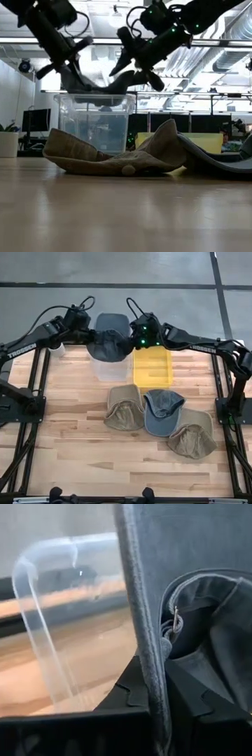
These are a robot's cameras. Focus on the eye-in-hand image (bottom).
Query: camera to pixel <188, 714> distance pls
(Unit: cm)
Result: 6.1 centimeters
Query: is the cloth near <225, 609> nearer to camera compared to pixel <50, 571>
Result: yes
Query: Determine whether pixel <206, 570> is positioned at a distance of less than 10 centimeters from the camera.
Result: no
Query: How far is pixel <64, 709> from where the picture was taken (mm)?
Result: 285 millimeters
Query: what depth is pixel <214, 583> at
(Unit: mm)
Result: 144 millimeters
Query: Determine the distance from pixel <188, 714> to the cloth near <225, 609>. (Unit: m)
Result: 0.115 meters
